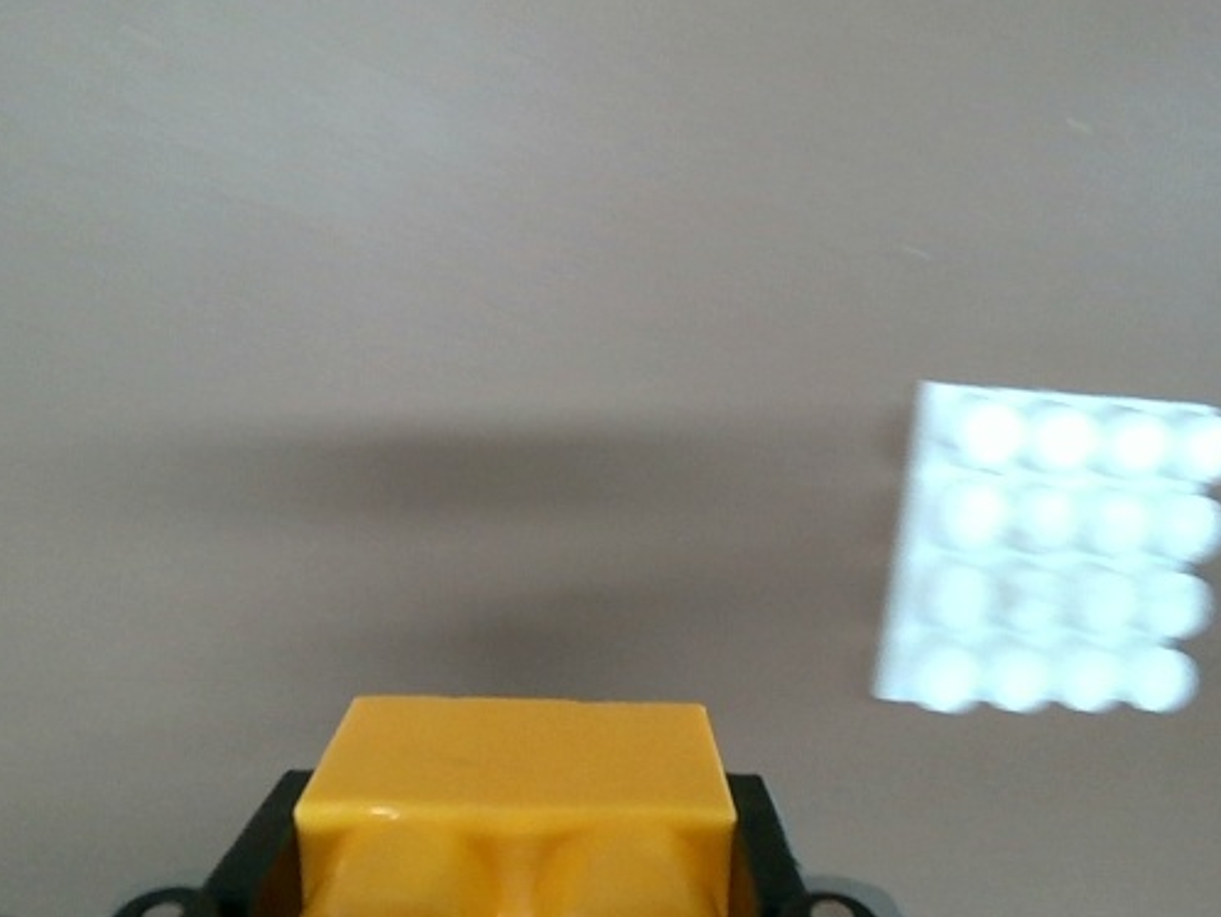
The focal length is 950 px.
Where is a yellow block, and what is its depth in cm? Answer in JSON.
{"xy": [530, 849], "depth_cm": 13.1}
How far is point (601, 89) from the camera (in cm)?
31.8
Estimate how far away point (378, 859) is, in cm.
12.4
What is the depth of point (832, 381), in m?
0.353
